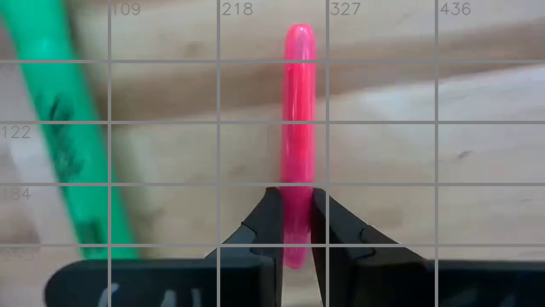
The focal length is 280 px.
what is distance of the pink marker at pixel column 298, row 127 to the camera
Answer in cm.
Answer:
9.2 centimeters
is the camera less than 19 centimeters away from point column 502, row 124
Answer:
Yes
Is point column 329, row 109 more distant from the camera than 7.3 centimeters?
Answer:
Yes
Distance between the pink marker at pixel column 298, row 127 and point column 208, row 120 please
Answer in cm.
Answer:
3.9 centimeters
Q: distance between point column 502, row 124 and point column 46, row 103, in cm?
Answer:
16.9 centimeters
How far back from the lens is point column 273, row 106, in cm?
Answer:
10.9 centimeters
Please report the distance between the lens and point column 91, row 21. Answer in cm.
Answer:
10.2 centimeters
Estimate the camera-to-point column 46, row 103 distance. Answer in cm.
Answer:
8.9 centimeters
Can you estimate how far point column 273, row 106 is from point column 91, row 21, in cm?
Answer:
7.5 centimeters
